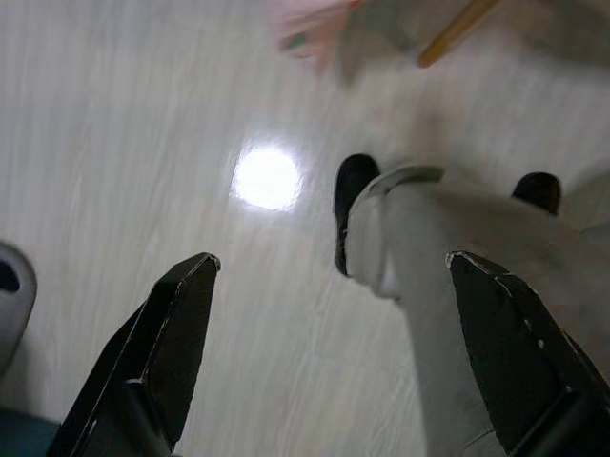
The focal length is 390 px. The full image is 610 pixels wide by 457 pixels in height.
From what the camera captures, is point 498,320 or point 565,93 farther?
point 565,93

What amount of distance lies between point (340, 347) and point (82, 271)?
0.47m

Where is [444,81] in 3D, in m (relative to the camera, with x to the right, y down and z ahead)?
(0.213, -0.227, 0.603)

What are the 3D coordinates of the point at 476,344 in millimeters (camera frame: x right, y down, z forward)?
(41, 29, 95)

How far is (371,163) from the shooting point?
0.63m

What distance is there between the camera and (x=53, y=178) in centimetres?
66.1

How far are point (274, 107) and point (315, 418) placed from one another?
550 mm

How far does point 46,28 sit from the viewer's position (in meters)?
0.63

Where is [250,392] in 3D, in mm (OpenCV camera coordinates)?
(-104, 299, 694)

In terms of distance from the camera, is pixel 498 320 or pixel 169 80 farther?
pixel 169 80

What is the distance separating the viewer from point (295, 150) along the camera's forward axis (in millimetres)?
645

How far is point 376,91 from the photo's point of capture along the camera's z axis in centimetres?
62.2

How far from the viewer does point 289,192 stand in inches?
25.85

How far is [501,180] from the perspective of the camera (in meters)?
0.63

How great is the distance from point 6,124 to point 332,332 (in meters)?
0.67

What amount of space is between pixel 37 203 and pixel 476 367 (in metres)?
0.78

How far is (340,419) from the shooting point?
2.285ft

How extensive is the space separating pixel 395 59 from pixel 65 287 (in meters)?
0.68

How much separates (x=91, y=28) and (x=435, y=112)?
574 mm

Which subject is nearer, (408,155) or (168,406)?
(168,406)

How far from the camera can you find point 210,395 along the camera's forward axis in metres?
0.69
